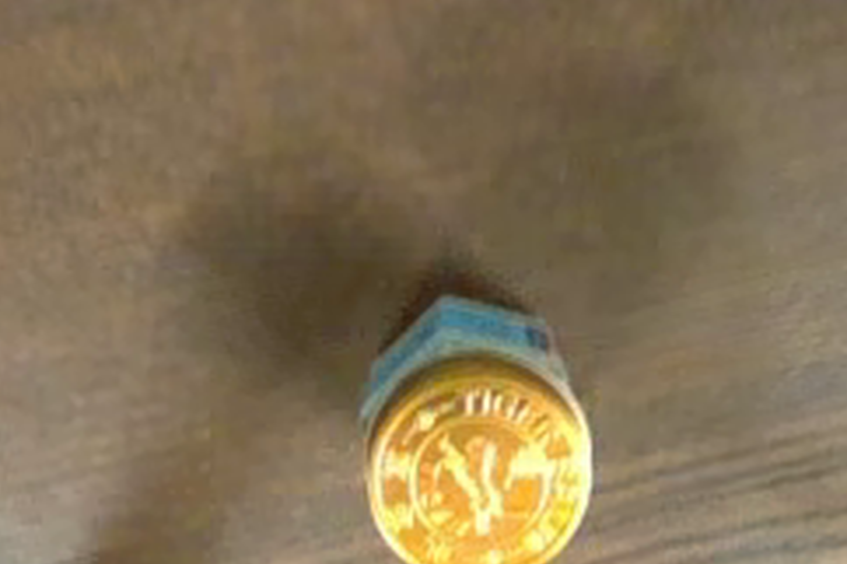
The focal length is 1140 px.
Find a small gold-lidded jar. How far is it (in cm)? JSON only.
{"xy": [477, 453], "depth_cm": 19.6}
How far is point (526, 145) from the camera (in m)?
0.24
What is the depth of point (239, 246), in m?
0.25
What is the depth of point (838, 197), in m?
0.24
